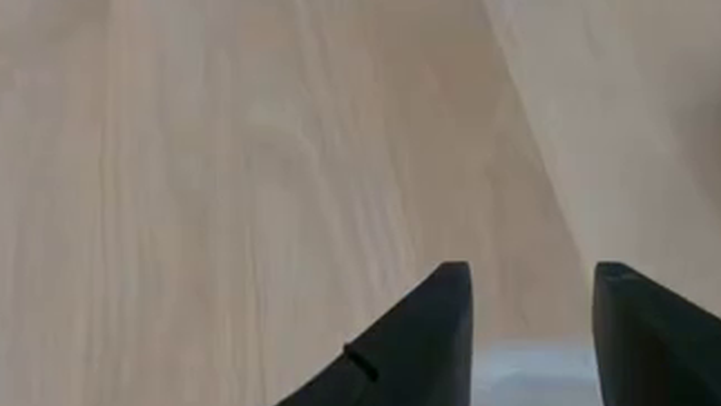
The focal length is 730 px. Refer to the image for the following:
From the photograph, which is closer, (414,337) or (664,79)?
(414,337)

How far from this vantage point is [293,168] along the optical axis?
0.776 feet

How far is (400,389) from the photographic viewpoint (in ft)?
0.222

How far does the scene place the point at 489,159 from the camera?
23.2 cm

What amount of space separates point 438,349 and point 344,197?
0.153 m

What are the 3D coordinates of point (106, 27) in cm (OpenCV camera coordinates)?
(-9.2, -6.5, 27.9)

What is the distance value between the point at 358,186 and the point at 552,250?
0.064m

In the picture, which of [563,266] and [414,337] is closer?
[414,337]

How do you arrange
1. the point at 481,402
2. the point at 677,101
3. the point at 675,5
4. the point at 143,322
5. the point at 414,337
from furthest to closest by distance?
the point at 675,5, the point at 677,101, the point at 143,322, the point at 481,402, the point at 414,337

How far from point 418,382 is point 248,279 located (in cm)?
15.2

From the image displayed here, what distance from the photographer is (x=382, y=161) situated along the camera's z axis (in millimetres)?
235

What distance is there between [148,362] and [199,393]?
1.7 centimetres

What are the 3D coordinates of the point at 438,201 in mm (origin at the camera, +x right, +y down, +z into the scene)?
(25, 0, 225)

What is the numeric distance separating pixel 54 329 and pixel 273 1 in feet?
0.457

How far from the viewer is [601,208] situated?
21.8 cm

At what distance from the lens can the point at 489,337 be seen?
200 millimetres

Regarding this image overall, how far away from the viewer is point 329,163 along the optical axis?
9.28 inches

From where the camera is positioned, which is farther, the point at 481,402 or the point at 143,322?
the point at 143,322

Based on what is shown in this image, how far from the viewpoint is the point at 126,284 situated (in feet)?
0.718

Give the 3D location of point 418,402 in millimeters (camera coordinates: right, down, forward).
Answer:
(5, 18, 65)

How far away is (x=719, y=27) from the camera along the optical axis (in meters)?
0.254

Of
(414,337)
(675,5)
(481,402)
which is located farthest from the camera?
(675,5)
